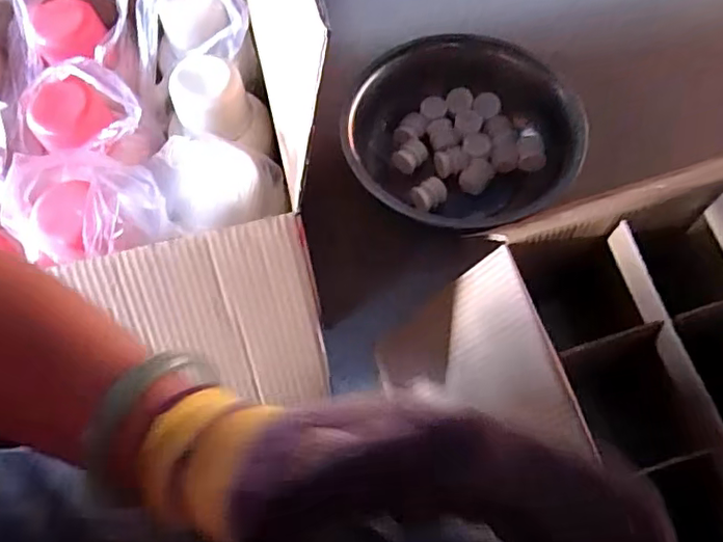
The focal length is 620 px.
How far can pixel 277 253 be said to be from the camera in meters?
0.573

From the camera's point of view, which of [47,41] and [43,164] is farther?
[47,41]

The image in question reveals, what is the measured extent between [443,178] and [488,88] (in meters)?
0.154

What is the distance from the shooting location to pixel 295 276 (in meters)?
0.583

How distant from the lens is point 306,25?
1006 millimetres

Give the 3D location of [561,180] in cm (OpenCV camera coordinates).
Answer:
(27.6, -12.5, 85.0)

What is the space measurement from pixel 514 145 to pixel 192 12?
483 millimetres

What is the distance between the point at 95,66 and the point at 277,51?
45.5 cm

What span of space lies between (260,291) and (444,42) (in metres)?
0.555

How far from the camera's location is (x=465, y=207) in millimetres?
924

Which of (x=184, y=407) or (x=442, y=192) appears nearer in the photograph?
(x=184, y=407)

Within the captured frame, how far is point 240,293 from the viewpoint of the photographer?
0.579 metres

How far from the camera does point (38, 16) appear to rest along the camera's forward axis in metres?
0.714

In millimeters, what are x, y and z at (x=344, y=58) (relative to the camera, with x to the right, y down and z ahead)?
(-27, -330, 958)

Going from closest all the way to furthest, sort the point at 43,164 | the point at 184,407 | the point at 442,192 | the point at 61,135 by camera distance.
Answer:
the point at 184,407 → the point at 43,164 → the point at 61,135 → the point at 442,192

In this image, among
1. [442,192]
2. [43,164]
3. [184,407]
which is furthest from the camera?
[442,192]

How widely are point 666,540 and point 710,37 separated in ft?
3.231

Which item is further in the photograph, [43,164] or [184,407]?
[43,164]

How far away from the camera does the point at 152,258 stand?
0.562 m

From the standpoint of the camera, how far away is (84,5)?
0.726 meters

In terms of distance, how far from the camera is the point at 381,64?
938 mm

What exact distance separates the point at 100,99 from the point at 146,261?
23.8 centimetres

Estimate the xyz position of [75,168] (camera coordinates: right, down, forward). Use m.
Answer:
(-0.295, -0.105, 0.635)
